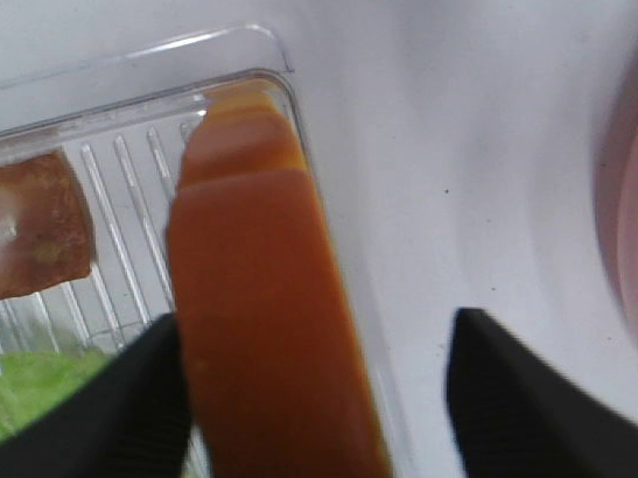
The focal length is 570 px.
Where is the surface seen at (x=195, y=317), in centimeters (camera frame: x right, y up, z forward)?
(-1.7, -1.1, 8.0)

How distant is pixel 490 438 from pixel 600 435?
0.03 meters

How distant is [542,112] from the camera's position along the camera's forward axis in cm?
19.3

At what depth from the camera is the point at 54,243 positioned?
0.627 ft

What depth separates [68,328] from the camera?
8.11 inches

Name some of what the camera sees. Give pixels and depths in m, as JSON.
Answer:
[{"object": "brown toy food", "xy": [261, 332], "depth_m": 0.078}]

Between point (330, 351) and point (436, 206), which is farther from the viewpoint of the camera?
point (436, 206)

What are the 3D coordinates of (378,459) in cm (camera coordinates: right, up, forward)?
(0.8, -2.9, 7.9)

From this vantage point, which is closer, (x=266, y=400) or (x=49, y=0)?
(x=266, y=400)

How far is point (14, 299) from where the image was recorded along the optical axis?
202 millimetres

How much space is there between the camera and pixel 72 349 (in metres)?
0.21

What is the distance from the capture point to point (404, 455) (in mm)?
225

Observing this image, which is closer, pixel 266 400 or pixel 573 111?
pixel 266 400

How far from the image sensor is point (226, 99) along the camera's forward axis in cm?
17.9

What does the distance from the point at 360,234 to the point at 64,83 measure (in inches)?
4.31

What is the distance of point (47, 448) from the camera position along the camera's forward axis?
2.88 inches

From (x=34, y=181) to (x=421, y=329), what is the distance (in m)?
0.14

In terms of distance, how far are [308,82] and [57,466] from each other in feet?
0.47
